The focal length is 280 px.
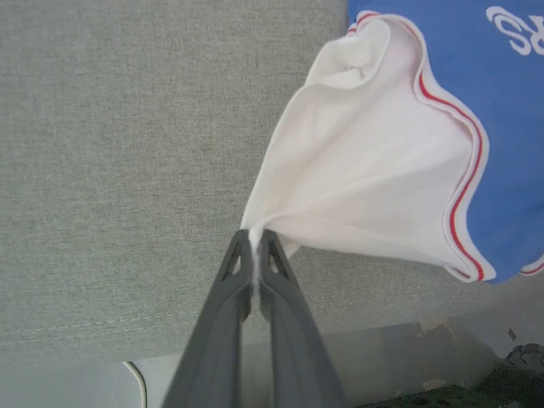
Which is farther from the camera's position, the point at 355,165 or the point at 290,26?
the point at 290,26

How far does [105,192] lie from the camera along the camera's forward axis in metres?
0.144

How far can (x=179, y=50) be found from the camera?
0.154 m

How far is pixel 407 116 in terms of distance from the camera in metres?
0.150

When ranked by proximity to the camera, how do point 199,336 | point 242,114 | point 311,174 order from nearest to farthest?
point 199,336 < point 311,174 < point 242,114

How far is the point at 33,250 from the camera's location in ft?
0.457

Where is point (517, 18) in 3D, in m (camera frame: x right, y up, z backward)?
(0.163, 0.123, -0.176)

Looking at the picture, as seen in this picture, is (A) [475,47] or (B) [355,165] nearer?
(B) [355,165]

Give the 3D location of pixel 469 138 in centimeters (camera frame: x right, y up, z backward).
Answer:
(10.8, 3.6, -15.2)

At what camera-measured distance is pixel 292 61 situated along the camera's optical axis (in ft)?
0.530

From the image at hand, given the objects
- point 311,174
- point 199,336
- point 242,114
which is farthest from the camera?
point 242,114

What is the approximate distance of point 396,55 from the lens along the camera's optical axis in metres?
0.151

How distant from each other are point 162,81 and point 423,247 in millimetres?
165

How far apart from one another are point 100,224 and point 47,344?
0.072 meters

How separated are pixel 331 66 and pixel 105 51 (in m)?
0.125

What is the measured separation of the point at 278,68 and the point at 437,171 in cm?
10.3

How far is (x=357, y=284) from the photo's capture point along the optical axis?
0.166 metres

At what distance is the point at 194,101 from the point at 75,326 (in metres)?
0.138

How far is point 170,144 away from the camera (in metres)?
0.149

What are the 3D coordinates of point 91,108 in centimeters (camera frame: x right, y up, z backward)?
(-9.7, 5.1, -14.5)

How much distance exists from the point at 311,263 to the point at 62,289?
134 mm

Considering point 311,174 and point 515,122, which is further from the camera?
point 515,122

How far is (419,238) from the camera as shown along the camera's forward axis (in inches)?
5.69
